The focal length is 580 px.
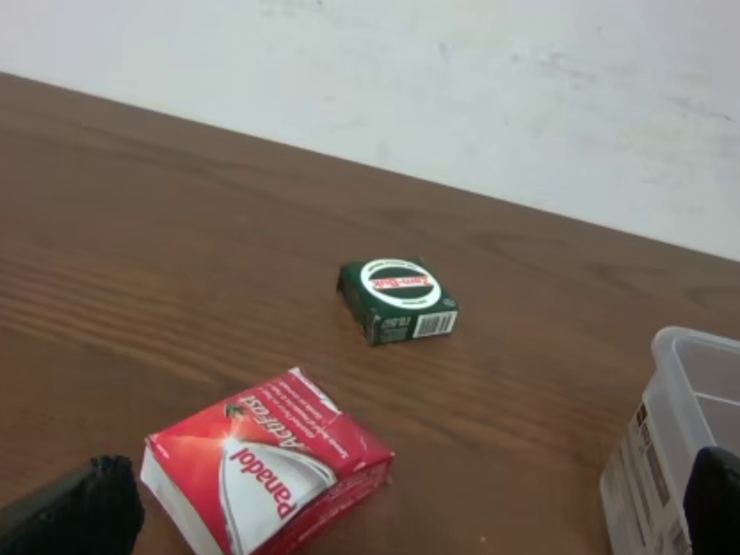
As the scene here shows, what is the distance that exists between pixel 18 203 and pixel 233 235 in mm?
156

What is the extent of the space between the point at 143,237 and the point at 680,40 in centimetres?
48.7

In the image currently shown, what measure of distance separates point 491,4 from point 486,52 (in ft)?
0.137

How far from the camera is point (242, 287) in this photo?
40.4cm

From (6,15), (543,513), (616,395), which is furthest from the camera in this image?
(6,15)

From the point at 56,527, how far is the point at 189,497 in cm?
16.8

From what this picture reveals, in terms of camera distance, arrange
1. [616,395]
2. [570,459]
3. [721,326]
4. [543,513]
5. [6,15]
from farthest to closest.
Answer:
[6,15] → [721,326] → [616,395] → [570,459] → [543,513]

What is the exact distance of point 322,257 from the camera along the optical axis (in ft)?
1.487

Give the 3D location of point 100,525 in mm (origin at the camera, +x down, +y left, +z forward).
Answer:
(36, 39, 85)

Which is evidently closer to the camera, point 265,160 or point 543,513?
point 543,513

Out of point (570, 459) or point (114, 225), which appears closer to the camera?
point (570, 459)

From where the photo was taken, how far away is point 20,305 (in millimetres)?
348

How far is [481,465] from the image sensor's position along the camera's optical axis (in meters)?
0.311

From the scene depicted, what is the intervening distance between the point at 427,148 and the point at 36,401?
42.6 cm

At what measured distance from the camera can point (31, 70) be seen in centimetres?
62.6

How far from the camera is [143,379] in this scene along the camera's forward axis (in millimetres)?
319

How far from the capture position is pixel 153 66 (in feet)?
1.971

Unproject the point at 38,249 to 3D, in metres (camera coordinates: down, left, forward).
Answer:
(-0.018, 0.221, 0.395)

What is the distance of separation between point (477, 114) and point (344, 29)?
0.499ft

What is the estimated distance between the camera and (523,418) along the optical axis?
347mm

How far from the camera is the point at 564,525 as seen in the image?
0.289 m

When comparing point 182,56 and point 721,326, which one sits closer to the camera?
point 721,326

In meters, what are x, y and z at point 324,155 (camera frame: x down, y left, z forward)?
(-0.130, 0.048, 0.620)
